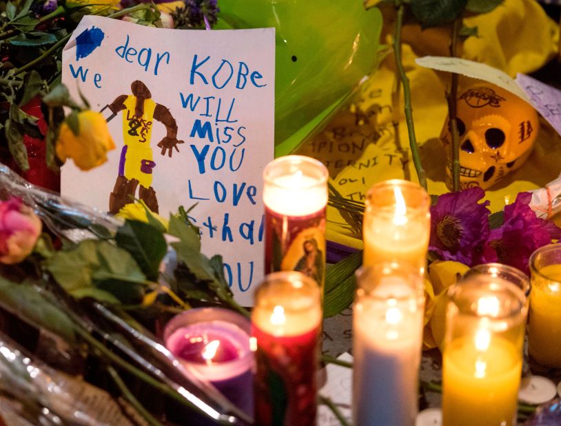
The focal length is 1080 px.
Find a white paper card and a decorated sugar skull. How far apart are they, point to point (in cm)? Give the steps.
White paper card: at (202, 119), depth ~ 122.9 cm
Decorated sugar skull: at (490, 135), depth ~ 132.6 cm
Difference in the image plane ~ 34.5 cm
Depth difference = 132.6 - 122.9 = 9.7 cm
Total distance = sqrt(difference in the image plane**2 + depth difference**2) = sqrt(34.5**2 + 9.7**2) = 35.8 cm
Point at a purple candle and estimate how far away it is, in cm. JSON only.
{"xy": [215, 350], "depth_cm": 96.9}
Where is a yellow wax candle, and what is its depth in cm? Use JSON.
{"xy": [396, 225], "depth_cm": 98.6}
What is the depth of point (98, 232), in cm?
103.0
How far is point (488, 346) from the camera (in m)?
0.948
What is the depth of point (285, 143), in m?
1.341
